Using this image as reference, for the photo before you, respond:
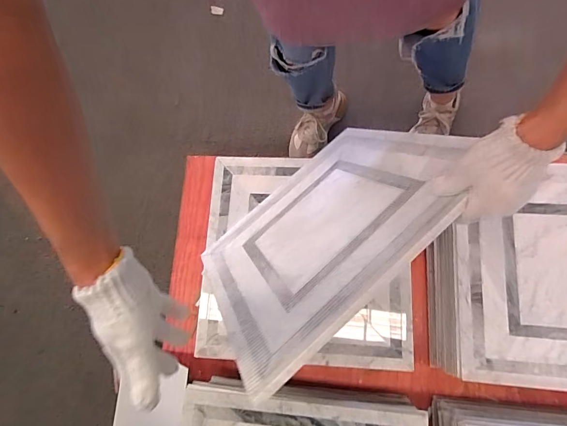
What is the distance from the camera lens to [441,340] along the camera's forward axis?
707 mm

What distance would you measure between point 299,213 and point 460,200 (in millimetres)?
290

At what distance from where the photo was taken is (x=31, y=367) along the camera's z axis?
0.964 metres

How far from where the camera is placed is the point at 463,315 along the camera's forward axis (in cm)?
64.4

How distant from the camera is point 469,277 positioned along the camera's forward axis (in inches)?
25.87

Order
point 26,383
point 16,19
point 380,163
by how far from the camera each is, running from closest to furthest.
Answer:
1. point 16,19
2. point 380,163
3. point 26,383

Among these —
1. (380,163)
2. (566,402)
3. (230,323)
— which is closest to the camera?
(230,323)

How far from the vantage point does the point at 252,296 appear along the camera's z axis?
20.37 inches

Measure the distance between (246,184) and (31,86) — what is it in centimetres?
51.0

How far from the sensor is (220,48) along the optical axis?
3.801ft

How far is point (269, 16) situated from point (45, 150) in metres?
0.440

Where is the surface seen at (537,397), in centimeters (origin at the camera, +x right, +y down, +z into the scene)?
(50.8, 36.9, 72.2)

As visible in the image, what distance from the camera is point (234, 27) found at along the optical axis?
3.812ft

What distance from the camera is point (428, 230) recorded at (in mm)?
387

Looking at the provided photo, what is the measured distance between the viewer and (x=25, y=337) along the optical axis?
98.6 centimetres

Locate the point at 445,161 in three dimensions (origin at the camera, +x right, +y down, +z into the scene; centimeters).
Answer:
(20.7, -6.6, 46.1)

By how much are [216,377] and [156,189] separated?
527 millimetres

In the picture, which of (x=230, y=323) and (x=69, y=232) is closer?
(x=69, y=232)

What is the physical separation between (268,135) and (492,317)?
0.709 metres

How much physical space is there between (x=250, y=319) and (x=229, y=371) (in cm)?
37.8

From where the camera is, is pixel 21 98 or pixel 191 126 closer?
pixel 21 98

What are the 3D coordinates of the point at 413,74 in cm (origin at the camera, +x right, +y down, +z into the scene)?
(36.4, -38.8, 101.1)

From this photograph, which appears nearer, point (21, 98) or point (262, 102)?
point (21, 98)
